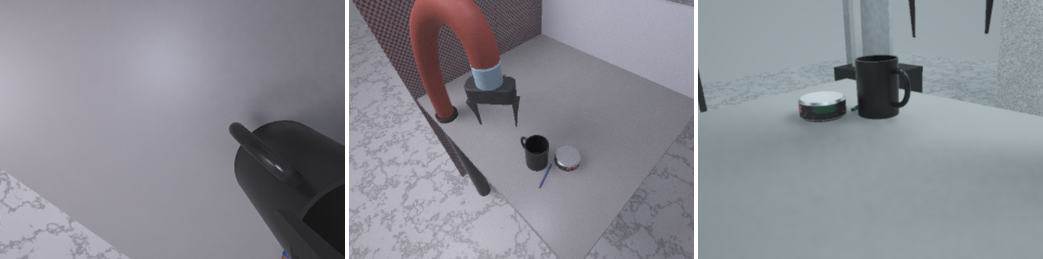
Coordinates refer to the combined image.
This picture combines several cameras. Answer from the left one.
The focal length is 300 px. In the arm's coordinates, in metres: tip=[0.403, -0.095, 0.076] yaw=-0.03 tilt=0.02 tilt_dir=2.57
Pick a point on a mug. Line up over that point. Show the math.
Mug: at (305, 185)
Going straight down, the gripper lands at: (137, 121)
Error right in the picture ~ 0.091 m
Error up in the picture ~ -0.013 m
Picture right, in the arm's axes = (cos(yaw), sin(yaw)) = (cos(-0.03), sin(-0.03)) = (1.000, -0.030)
Picture up, in the arm's axes = (-sin(yaw), cos(yaw)) = (0.030, 1.000)
Move = error right * picture right + error up * picture up = 0.091 * (1.000, -0.030) + (-0.013) * (0.030, 1.000) = (0.091, -0.016) m
Goal = tip + move = (0.403, -0.095) + (0.091, -0.016) = (0.494, -0.111) m
Length of the move = sqrt(0.091**2 + (-0.016)**2) = 0.092 m
Lined up before the move (within 0.02 m)? 0.092 >= 0.02, so no
